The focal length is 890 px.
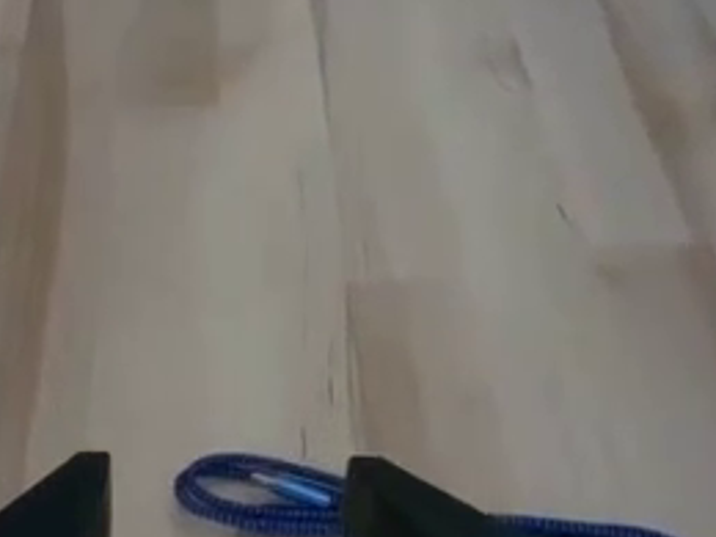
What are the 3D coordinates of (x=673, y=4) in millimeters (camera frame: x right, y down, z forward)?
(145, -124, 478)

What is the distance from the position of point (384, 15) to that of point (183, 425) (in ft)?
0.805

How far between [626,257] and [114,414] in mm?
201

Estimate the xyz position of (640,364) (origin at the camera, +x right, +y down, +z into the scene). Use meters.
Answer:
(0.094, 0.034, 0.333)

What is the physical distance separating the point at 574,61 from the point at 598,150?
0.058 meters

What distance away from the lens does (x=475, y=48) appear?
441mm

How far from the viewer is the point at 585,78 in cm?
43.5

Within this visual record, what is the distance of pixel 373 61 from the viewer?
42.7cm

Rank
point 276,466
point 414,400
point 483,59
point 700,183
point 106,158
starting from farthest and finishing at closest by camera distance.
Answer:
point 483,59 → point 700,183 → point 106,158 → point 414,400 → point 276,466

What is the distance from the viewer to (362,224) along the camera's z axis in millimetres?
360

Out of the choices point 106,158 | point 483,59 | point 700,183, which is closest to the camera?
point 106,158

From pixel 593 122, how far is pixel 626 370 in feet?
0.423

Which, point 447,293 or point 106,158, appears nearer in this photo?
point 447,293

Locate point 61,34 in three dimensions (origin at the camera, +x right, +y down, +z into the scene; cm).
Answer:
(-14.1, -11.3, 41.7)

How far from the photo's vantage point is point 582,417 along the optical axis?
1.031 feet

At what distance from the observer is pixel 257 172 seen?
1.219 ft

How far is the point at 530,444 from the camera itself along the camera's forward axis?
12.00 inches

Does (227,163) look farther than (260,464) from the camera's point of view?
Yes

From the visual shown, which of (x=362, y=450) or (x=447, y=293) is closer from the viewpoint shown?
(x=362, y=450)

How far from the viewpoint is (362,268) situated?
345 millimetres

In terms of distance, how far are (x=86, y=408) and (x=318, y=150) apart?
0.507 feet

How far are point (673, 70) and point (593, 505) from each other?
0.753 ft

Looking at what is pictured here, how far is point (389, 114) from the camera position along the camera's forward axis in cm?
40.4
